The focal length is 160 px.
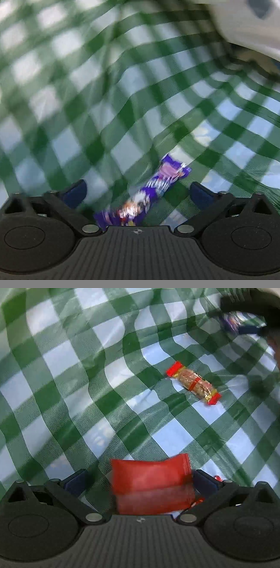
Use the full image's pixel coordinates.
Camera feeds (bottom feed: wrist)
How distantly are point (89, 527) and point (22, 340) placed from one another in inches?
6.54

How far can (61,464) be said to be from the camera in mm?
156

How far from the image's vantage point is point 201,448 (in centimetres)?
15.7

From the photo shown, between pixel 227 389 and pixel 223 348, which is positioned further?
pixel 223 348

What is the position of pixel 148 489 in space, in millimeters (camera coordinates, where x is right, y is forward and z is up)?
(8, 139, -56)

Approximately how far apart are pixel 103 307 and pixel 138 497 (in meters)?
0.203

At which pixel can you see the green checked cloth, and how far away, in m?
[60, 374], 0.145 m

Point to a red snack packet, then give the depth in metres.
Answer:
[151, 482], 0.142 metres

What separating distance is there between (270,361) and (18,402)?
0.383 meters

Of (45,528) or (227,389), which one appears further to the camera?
(227,389)

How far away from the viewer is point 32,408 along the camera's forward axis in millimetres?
138

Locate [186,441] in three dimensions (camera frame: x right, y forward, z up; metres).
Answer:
(0.048, 0.160, -0.014)

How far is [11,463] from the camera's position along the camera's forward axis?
13.3cm

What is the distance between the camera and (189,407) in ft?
0.573

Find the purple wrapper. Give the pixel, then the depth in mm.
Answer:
[229, 320], 209 mm

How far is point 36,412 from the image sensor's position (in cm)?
14.1

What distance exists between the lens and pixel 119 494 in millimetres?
138

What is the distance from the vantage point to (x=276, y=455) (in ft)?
0.481
